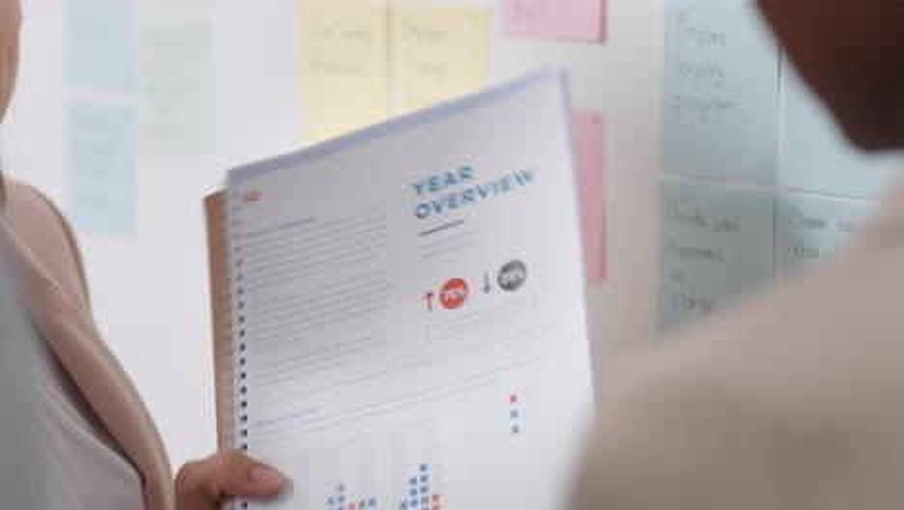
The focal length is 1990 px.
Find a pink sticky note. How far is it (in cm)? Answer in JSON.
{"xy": [592, 188], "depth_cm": 143.0}
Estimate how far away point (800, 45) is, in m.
0.85
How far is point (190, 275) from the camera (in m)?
1.71
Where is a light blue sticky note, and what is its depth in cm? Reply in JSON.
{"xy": [709, 248], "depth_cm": 136.2}
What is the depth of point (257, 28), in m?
1.64
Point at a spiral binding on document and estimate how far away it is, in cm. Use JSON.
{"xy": [236, 319], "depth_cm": 121.9}
